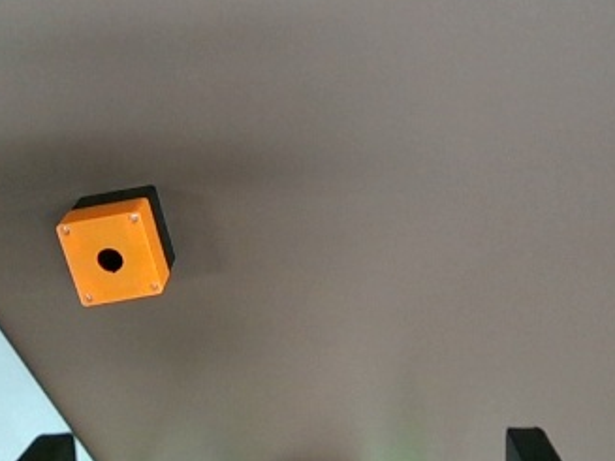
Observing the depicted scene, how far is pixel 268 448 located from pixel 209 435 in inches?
2.45

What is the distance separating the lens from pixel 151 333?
0.72 metres

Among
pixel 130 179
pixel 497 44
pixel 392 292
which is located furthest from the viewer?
pixel 392 292

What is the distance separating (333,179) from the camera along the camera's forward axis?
65.5 centimetres

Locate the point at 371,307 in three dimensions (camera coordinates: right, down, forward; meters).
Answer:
(0.062, 0.074, 0.709)

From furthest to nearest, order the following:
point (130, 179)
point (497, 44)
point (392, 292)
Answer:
1. point (392, 292)
2. point (130, 179)
3. point (497, 44)

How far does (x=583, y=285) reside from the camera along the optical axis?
695 millimetres

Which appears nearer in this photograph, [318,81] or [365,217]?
[318,81]

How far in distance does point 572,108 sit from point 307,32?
24.1 cm

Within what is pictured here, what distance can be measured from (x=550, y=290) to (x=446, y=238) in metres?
0.12

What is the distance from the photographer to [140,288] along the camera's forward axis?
63.4 cm

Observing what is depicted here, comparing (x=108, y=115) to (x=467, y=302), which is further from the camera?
(x=467, y=302)

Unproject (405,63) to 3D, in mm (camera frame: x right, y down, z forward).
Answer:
(84, -143, 610)

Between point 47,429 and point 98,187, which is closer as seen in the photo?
point 98,187

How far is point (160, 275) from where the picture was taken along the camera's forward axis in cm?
63.5

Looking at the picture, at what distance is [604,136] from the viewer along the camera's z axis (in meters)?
0.63

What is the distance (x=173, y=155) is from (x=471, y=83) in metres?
0.27

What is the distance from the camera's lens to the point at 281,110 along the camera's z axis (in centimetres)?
63.0

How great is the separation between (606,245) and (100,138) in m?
0.47

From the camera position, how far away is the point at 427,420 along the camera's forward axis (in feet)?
2.50

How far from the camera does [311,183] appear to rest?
2.156 feet

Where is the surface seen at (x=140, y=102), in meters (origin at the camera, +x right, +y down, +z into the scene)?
(-0.144, -0.111, 0.630)

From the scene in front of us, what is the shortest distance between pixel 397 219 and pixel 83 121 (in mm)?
292
